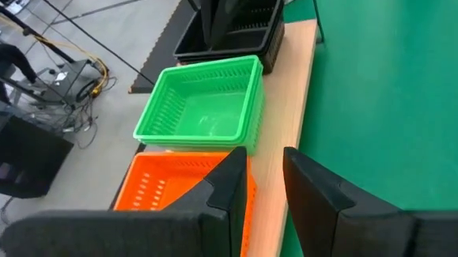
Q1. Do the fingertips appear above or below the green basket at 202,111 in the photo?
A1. below

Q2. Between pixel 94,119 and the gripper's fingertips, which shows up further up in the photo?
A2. pixel 94,119

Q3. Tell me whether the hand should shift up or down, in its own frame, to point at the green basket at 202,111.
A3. down

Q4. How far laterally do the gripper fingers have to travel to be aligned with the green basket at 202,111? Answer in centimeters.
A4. left: 6.8

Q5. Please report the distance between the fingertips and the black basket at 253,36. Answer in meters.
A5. 0.342

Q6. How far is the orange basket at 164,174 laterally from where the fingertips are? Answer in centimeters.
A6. left: 11.1

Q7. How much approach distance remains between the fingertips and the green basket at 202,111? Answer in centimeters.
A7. 26.6

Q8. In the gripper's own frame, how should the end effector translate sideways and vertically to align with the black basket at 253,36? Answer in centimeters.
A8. right: 0.9, up: 3.6

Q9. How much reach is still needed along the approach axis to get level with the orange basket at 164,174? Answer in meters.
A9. 0.189

